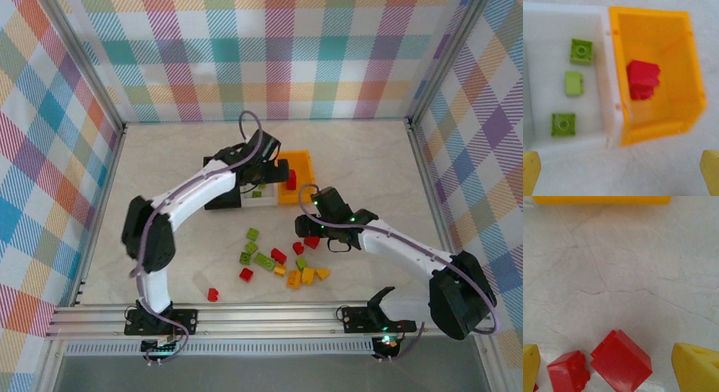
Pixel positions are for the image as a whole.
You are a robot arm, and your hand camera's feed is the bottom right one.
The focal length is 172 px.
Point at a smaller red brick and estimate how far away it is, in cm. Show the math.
Position in the image: (568, 373)
Opposite edges: (550, 379), (586, 368)
Apparent span = sqrt((586 - 550)^2 + (379 - 368)^2) = 38 px
Actual span: about 3.4 cm
Distance from the camera = focal length * actual span / apparent span = 172 * 3.4 / 38 = 15.4 cm
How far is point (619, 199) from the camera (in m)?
0.13
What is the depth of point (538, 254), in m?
0.19
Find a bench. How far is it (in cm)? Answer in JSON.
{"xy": [639, 270], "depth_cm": 16.3}
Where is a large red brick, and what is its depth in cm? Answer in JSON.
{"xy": [621, 359], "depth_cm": 13.2}
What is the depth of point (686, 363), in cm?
7.8
